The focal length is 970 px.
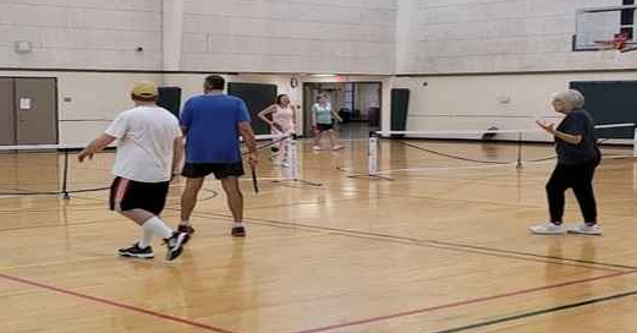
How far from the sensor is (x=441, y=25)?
32984 mm

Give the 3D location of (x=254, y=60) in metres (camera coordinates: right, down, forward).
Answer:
(-1.97, -3.24, 29.75)

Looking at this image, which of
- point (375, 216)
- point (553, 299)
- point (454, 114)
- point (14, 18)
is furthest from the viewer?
point (454, 114)

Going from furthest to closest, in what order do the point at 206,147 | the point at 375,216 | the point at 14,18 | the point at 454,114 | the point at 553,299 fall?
1. the point at 454,114
2. the point at 14,18
3. the point at 375,216
4. the point at 206,147
5. the point at 553,299

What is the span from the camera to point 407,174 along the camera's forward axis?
61.3 feet

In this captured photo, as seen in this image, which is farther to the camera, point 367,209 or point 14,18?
point 14,18

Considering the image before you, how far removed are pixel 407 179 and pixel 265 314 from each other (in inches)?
444

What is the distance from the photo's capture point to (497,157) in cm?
2485

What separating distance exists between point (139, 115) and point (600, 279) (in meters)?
3.93

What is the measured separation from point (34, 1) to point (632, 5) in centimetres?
1521

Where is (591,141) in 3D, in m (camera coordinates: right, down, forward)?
(2.68, -0.25, 9.86)

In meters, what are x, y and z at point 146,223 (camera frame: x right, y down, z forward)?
(-1.50, 0.49, 8.32)

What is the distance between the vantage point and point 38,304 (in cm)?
661

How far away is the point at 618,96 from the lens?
1152 inches

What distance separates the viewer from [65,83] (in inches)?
1044

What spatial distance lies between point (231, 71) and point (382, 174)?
39.3 feet

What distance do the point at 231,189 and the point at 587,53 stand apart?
21.9m

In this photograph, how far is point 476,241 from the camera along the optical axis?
9.78 m

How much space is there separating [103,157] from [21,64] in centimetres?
353

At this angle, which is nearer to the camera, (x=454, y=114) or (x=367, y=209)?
(x=367, y=209)

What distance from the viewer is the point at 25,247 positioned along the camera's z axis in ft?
30.4

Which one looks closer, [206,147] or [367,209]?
[206,147]

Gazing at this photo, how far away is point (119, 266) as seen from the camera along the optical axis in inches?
324
